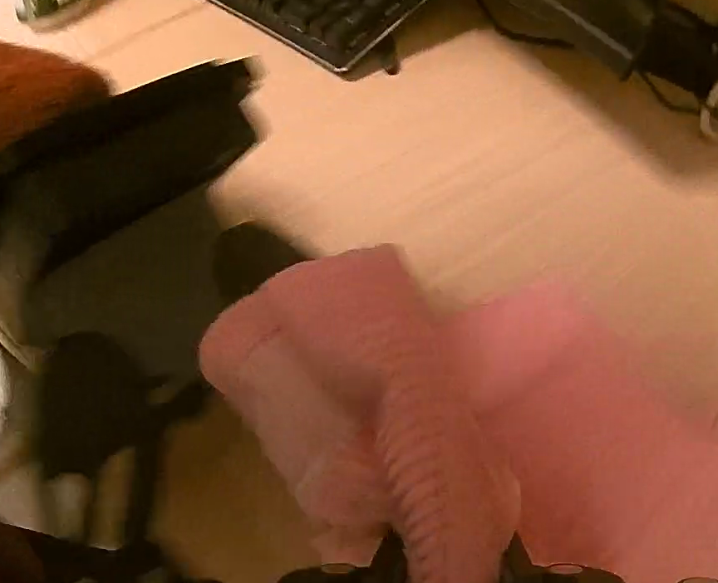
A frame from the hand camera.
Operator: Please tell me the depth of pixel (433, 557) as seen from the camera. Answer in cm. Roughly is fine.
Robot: 10 centimeters.
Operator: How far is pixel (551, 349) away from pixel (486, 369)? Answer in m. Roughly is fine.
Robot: Around 0.04 meters.
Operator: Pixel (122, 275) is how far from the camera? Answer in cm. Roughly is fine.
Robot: It's roughly 19 centimeters from the lens.
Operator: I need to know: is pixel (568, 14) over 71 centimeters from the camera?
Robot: No
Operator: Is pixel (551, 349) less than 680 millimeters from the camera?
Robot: Yes
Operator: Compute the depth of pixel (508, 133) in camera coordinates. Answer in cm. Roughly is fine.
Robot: Estimated at 40 centimeters.
